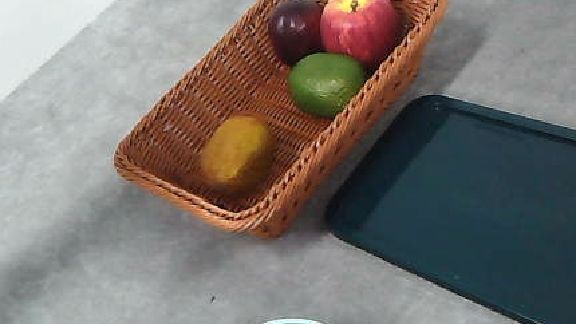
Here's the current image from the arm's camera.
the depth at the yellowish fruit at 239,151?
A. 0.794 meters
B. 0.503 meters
B

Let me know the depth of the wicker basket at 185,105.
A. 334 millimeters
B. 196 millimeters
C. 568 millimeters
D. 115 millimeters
C

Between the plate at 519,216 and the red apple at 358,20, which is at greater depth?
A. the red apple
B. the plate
A

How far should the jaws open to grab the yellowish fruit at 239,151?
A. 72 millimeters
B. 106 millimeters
A

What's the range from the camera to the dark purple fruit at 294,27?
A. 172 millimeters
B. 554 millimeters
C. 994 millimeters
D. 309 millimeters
B

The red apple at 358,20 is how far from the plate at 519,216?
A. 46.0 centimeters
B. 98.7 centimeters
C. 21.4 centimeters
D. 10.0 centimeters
C

